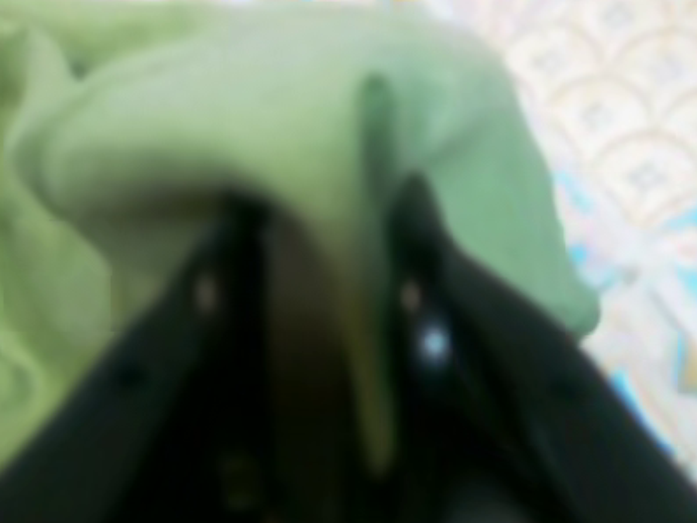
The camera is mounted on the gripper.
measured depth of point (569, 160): 31.7 cm
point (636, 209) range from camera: 30.4 cm
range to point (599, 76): 32.7 cm
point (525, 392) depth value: 8.2 cm
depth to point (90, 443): 7.7 cm
